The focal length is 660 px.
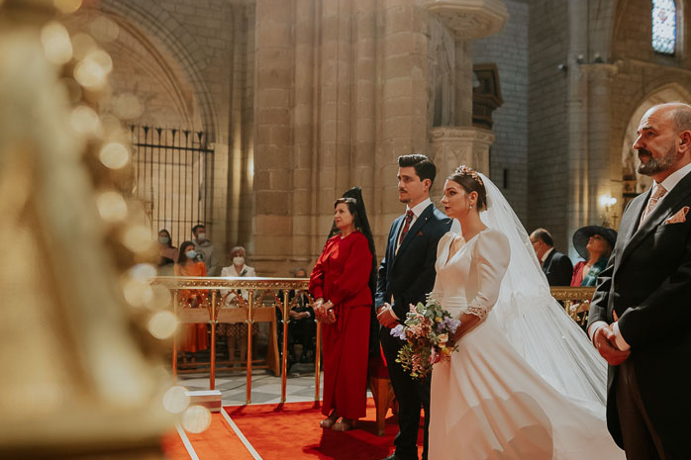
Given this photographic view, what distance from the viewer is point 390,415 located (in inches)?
227

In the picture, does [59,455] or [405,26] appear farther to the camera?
[405,26]

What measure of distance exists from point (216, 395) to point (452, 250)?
2.87 metres

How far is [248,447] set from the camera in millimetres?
4650

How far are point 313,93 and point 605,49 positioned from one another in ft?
43.2

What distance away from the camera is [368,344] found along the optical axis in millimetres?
5083

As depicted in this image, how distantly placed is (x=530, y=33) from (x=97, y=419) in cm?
2263

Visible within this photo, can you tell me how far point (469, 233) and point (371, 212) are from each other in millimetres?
4316

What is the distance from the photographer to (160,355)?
1.61 ft

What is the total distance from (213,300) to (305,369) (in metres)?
3.00

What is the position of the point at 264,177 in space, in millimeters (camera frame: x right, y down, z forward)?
(-944, -623, 8167)

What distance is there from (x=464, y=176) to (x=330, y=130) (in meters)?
4.72

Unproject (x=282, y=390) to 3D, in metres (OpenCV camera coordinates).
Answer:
(-0.56, 1.46, 6.07)

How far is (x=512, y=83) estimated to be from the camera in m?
21.0

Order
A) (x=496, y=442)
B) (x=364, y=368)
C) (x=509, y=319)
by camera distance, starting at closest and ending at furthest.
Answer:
1. (x=496, y=442)
2. (x=509, y=319)
3. (x=364, y=368)

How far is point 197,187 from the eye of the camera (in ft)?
58.5

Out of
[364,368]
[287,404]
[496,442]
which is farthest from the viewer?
[287,404]

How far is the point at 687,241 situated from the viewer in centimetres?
231

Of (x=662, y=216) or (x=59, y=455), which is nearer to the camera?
(x=59, y=455)

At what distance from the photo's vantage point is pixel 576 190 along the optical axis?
18167 millimetres

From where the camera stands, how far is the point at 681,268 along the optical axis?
2.25 meters

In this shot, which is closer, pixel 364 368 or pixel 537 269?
pixel 537 269

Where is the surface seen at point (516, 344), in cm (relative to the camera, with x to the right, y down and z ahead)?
(94, 63, 352)
